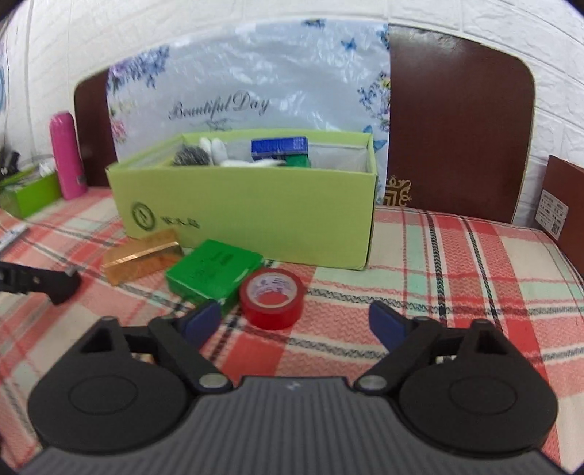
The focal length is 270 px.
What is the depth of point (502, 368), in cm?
4.9
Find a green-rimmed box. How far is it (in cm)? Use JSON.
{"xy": [313, 216], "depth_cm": 20.8}
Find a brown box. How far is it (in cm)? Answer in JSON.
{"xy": [130, 261], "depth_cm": 21.5}
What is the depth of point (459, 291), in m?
0.20
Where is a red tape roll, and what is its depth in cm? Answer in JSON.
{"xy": [272, 294], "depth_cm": 19.0}
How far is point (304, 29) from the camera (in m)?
0.26
